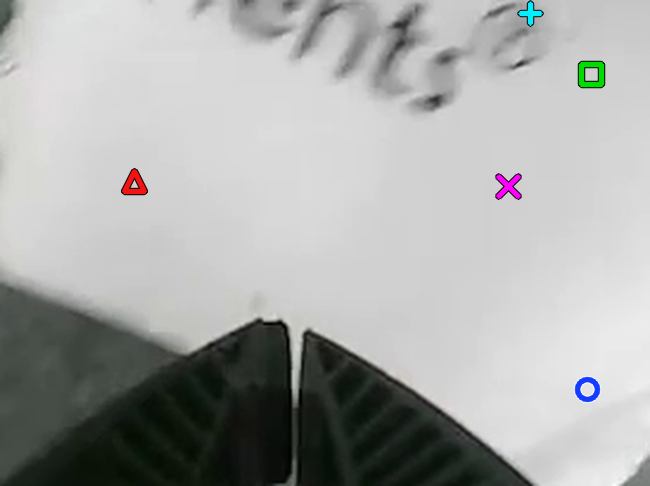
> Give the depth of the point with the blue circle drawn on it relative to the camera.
approximately 8.2 in
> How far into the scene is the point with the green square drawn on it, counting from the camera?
approximately 7.5 in
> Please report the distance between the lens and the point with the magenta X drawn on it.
approximately 7.9 in
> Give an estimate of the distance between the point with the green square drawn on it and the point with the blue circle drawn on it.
approximately 2.4 in
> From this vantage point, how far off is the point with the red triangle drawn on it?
approximately 7.9 in
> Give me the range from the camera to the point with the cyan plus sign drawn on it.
approximately 7.4 in
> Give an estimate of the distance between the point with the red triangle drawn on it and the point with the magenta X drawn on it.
approximately 2.8 in
